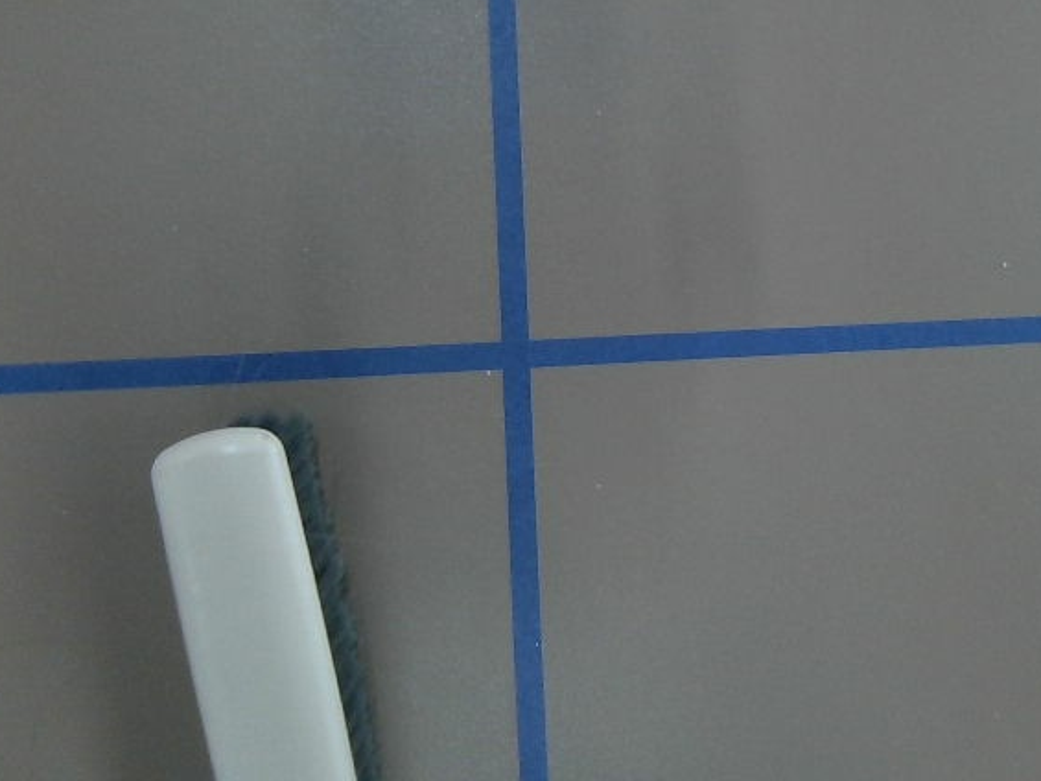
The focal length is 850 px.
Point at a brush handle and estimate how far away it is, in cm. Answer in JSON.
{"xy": [242, 577], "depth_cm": 24.0}
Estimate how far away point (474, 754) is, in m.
0.296
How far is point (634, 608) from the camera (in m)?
0.302
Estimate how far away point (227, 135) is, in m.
0.293
